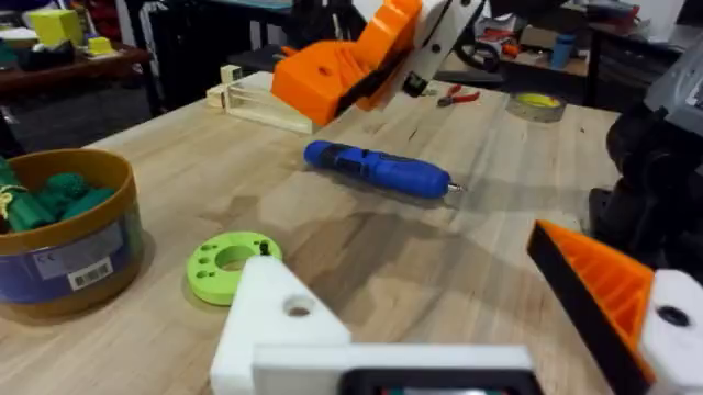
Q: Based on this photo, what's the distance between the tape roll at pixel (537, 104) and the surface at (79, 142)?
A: 265.9cm
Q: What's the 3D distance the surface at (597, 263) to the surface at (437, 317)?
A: 24.6cm
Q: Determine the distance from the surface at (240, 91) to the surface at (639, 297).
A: 71.0cm
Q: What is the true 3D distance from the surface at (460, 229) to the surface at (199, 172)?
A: 35.6cm
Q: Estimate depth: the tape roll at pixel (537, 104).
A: 76.9cm
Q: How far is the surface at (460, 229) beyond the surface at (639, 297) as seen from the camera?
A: 35.8cm
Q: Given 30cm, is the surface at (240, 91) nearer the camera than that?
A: no
